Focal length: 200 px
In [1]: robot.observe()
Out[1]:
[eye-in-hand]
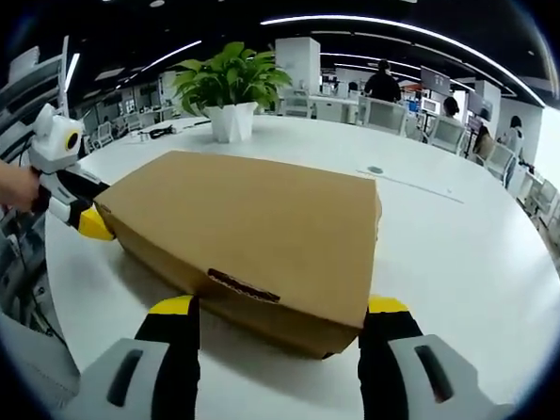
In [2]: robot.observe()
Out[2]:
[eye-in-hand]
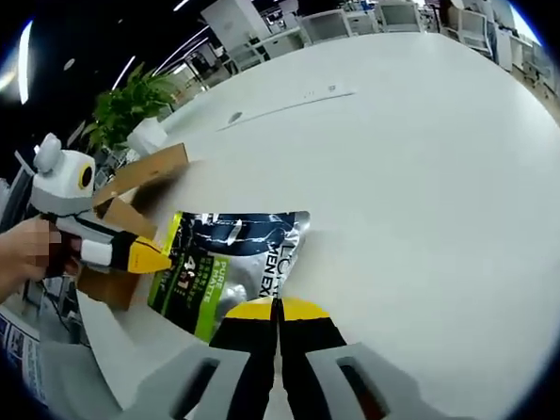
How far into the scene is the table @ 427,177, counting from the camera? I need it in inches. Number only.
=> 5.4
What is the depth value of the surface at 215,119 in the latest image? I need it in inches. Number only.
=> 17.8
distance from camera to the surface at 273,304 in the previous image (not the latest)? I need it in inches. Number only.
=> 3.3
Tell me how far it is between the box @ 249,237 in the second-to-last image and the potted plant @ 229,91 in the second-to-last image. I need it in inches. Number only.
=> 21.2
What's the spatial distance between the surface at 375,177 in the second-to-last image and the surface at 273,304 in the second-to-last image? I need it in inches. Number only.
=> 15.7
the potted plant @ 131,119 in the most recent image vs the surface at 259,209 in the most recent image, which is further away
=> potted plant @ 131,119 in the most recent image
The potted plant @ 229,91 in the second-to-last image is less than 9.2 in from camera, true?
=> No
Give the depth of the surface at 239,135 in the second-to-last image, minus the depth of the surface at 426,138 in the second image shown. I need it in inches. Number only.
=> 17.9
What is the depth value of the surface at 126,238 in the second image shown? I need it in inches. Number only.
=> 6.1
